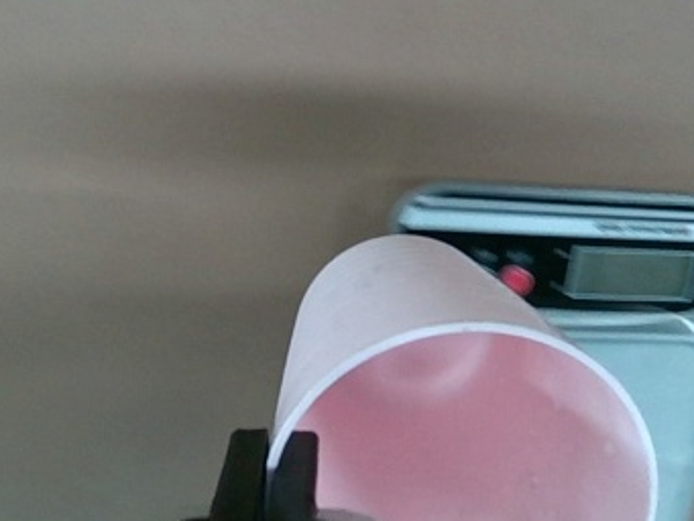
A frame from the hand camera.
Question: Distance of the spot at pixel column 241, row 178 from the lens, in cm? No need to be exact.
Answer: ~30 cm.

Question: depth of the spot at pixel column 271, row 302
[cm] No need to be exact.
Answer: ~33 cm.

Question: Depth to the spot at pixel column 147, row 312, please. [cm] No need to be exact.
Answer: ~32 cm.

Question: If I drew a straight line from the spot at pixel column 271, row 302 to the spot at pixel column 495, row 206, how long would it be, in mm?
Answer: ~98 mm.

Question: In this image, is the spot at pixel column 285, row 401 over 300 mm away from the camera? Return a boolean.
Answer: False

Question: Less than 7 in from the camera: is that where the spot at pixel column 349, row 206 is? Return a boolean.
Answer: False

